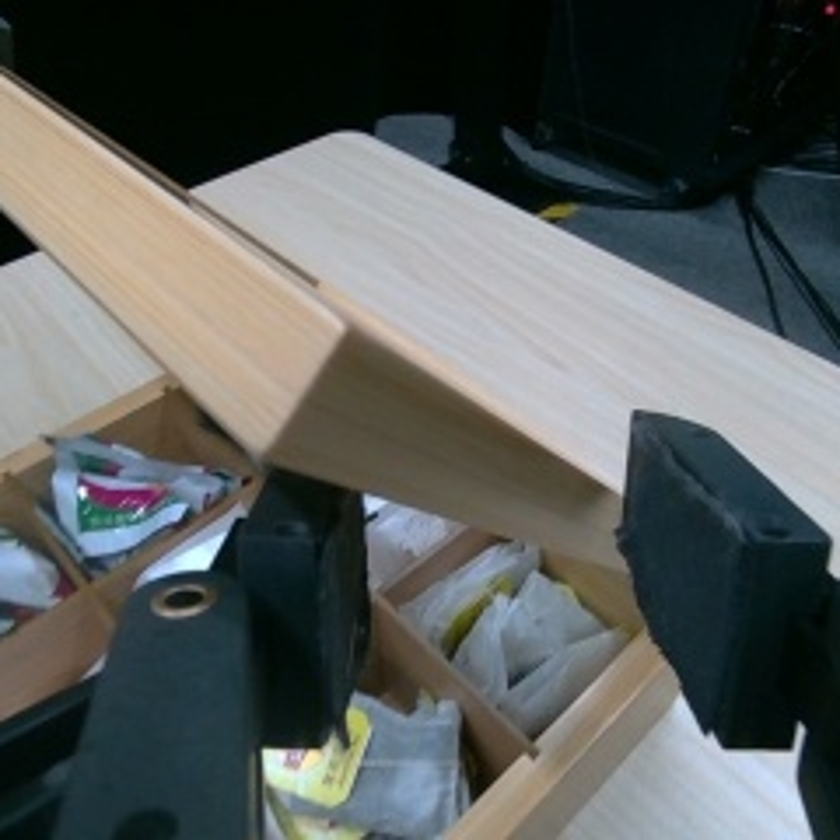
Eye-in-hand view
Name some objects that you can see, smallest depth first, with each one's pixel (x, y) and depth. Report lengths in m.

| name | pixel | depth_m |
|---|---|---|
| yellow tea packet | [327, 775] | 0.225 |
| tea bag packet | [397, 775] | 0.226 |
| tea bag packet | [481, 656] | 0.236 |
| tea bag packet | [547, 691] | 0.239 |
| tea bag packet | [446, 610] | 0.261 |
| tea bag packet | [397, 537] | 0.286 |
| tea bag packet | [110, 498] | 0.291 |

